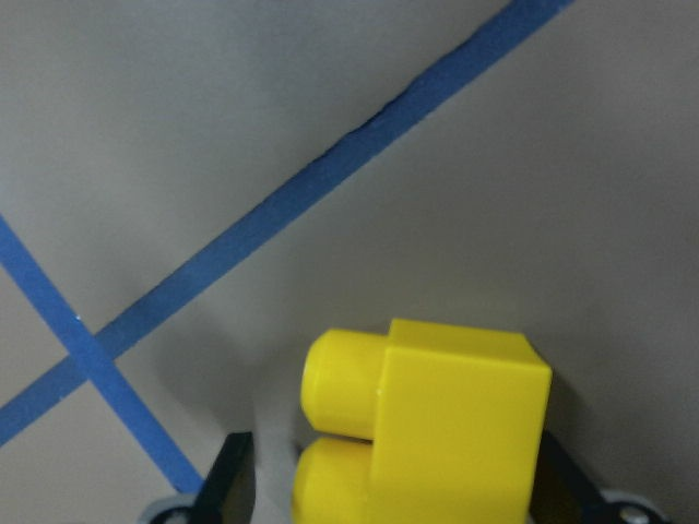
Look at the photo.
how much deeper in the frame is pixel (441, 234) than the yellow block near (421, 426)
~0.026 meters.

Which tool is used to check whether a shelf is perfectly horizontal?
A spirit level

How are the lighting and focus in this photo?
The photo is dimly lit and a little soft, but the main shapes are clear.

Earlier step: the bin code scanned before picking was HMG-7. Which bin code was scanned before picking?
HMG-7

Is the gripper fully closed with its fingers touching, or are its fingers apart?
Fingers apart

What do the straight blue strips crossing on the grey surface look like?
Blue tape

